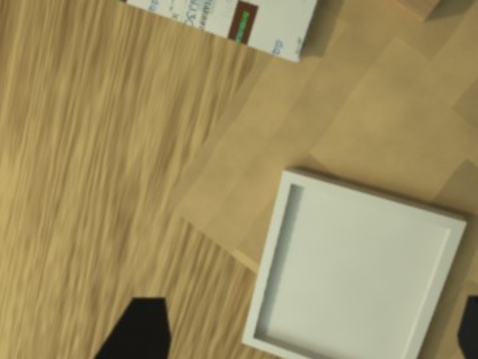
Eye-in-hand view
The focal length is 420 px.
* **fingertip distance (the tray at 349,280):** 20.9 centimetres.
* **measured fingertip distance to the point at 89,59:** 27.0 centimetres.
